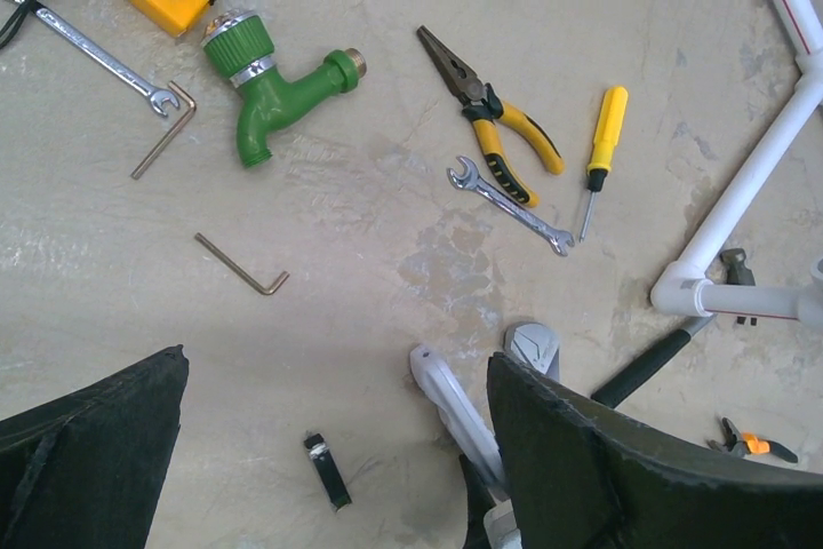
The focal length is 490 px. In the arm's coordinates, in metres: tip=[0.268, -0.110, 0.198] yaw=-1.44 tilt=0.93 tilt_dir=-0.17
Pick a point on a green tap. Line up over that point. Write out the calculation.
Green tap: pixel (237, 42)
Where the gripper would land: (241, 324)
Offset right in the image: about -0.012 m
Offset up in the image: about 0.162 m
Image right, in the arm's axes = (cos(yaw), sin(yaw)) = (cos(-1.44), sin(-1.44)) = (0.130, -0.991)
Image up, in the arm's axes = (-sin(yaw), cos(yaw)) = (0.991, 0.130)
Move = offset right * image right + offset up * image up = -0.012 * (0.130, -0.991) + 0.162 * (0.991, 0.130) = (0.159, 0.033) m
Target = tip + move = (0.268, -0.110) + (0.159, 0.033) = (0.427, -0.077) m
Length of the move = sqrt(0.159^2 + 0.033^2) = 0.162 m
Lined up before moving (within 0.02 m)? 0.162 >= 0.02, so no
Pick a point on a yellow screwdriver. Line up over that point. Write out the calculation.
Yellow screwdriver: pixel (617, 96)
Where the gripper would land: (241, 324)
Offset right in the image: about 0.318 m
Offset up in the image: about 0.195 m
Image right, in the arm's axes = (cos(yaw), sin(yaw)) = (cos(-1.44), sin(-1.44)) = (0.130, -0.991)
Image up, in the arm's axes = (-sin(yaw), cos(yaw)) = (0.991, 0.130)
Move = offset right * image right + offset up * image up = 0.318 * (0.130, -0.991) + 0.195 * (0.991, 0.130) = (0.235, -0.290) m
Target = tip + move = (0.268, -0.110) + (0.235, -0.290) = (0.503, -0.400) m
Length of the move = sqrt(0.235^2 + (-0.290)^2) = 0.373 m
Lined up before moving (within 0.02 m)? 0.373 >= 0.02, so no
